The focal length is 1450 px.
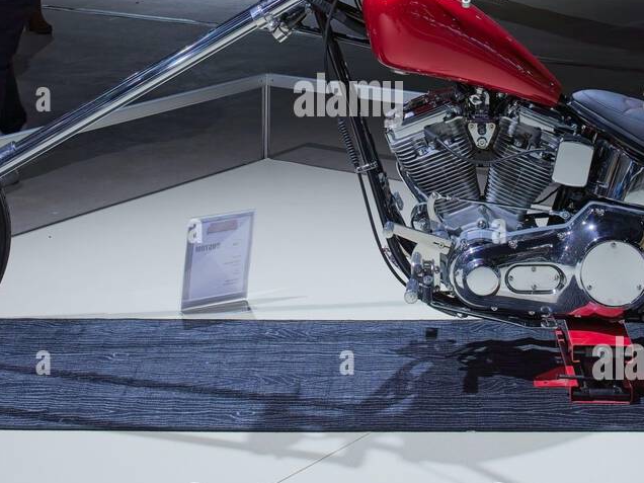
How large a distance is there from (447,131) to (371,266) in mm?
1191

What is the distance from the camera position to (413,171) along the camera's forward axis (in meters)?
3.70

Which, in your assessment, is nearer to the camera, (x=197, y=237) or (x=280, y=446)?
(x=280, y=446)

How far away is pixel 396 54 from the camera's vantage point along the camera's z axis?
11.6 feet

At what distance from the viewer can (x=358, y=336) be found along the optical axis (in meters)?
4.13

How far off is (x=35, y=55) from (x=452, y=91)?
17.1 feet

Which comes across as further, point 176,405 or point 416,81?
point 416,81

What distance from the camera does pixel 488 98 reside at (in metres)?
3.64

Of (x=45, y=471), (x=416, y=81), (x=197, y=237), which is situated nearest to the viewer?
(x=45, y=471)

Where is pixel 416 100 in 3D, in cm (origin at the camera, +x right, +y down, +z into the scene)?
(24, -36, 369)

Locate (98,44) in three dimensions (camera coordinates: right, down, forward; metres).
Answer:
(-1.36, -1.20, 8.79)

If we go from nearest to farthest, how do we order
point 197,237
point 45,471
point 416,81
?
point 45,471
point 197,237
point 416,81

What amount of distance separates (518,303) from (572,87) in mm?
4024

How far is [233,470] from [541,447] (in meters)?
0.73

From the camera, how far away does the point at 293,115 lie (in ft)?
23.0

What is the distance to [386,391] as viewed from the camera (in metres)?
3.77

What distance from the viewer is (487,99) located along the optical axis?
11.9ft

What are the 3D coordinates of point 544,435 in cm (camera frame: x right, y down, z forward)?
(54, 47, 352)

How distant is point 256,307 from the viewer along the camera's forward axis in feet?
14.4

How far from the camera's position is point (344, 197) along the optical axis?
5.53 m

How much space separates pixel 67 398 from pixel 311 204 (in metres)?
1.88

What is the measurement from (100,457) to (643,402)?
1.36 m

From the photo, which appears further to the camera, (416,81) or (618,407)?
(416,81)
